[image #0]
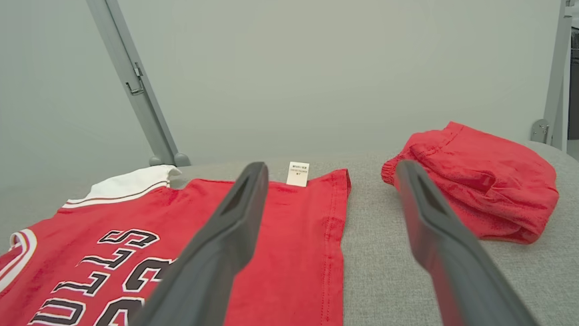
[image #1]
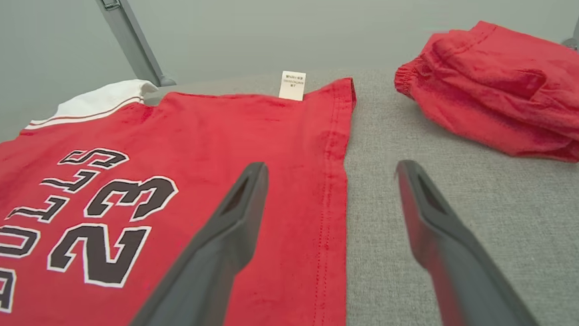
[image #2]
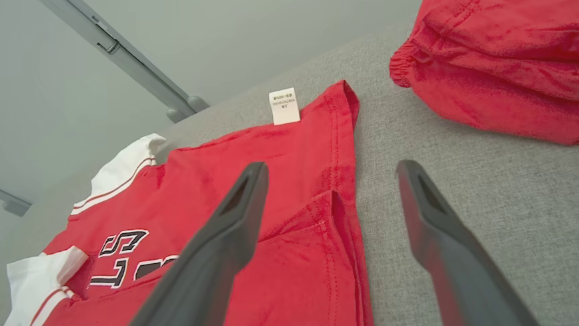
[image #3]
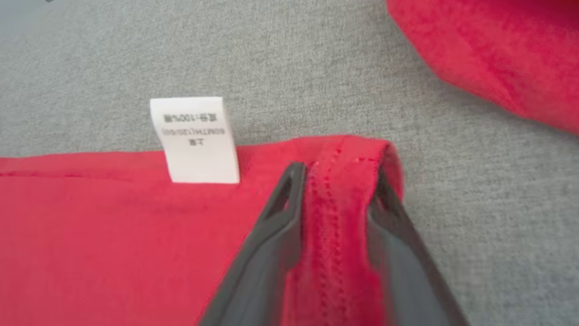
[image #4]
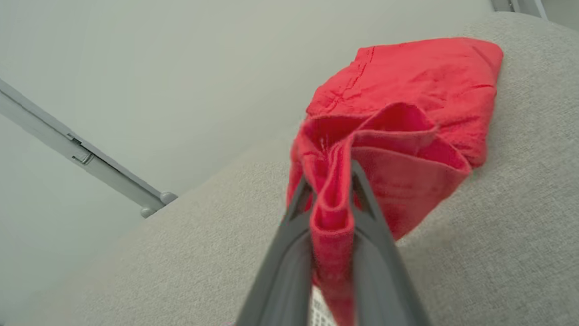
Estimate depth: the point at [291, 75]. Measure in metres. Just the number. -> 0.709
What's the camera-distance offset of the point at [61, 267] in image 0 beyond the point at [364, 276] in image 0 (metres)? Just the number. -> 0.088
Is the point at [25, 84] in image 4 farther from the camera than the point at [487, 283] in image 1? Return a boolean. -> True
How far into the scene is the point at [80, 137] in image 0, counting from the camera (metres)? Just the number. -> 0.923
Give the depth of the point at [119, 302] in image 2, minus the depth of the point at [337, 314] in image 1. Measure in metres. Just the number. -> 0.104
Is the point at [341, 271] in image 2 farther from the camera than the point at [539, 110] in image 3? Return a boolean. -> True
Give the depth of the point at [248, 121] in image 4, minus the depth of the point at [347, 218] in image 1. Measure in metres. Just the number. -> 0.560
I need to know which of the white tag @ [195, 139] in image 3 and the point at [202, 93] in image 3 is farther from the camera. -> point at [202, 93] in image 3
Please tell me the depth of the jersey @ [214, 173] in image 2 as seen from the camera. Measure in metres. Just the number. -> 0.312
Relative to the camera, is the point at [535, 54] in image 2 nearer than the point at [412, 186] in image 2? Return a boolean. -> False
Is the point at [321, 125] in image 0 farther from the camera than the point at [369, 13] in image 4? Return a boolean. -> True
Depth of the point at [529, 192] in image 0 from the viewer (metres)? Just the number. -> 0.268
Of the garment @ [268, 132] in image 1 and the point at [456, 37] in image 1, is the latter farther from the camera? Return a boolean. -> False
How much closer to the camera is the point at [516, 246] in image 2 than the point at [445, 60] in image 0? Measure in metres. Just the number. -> 0.517
